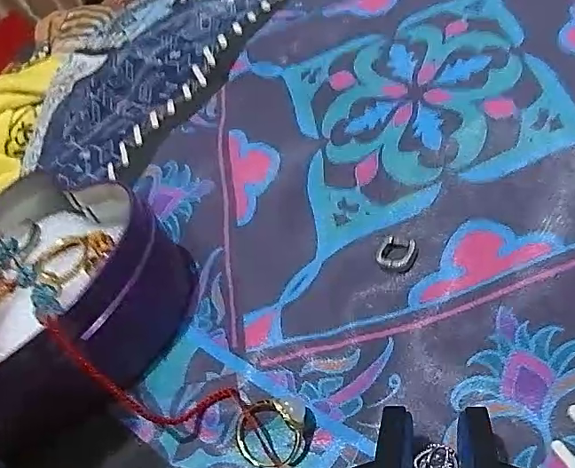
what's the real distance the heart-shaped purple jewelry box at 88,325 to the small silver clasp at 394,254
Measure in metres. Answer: I get 0.087m.
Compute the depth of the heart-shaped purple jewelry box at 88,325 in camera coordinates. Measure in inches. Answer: Its depth is about 5.5in.
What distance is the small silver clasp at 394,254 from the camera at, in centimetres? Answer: That's 15.1cm.
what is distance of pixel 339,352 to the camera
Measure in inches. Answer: Pixel 339,352 sits about 5.6in away.
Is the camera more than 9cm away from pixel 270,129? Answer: Yes
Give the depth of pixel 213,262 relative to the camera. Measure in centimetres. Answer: Depth: 17.5cm.
